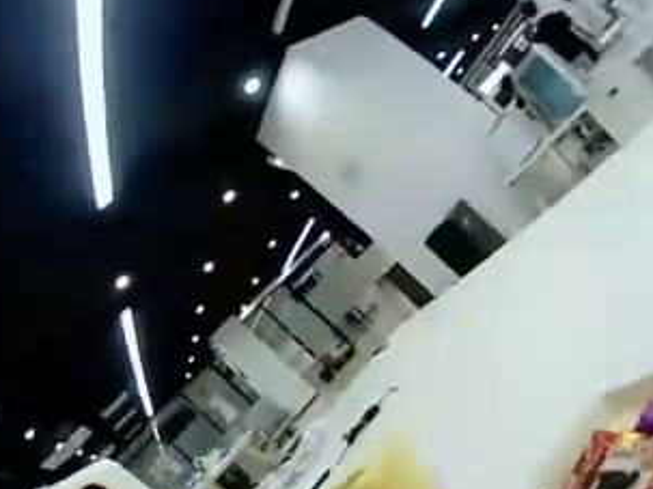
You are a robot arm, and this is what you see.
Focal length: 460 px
the spot at pixel <367, 46> vs the spot at pixel <203, 35> nearer camera: the spot at pixel <203, 35>
distance from camera to the spot at pixel <143, 455>: 499 cm
Euclidean the spot at pixel <367, 46>–the spot at pixel <203, 35>: 133 cm
nearer of the spot at pixel <481, 136> and the spot at pixel <227, 347>: the spot at pixel <481, 136>
closer: the spot at pixel <574, 457> or the spot at pixel <365, 31>: the spot at pixel <574, 457>
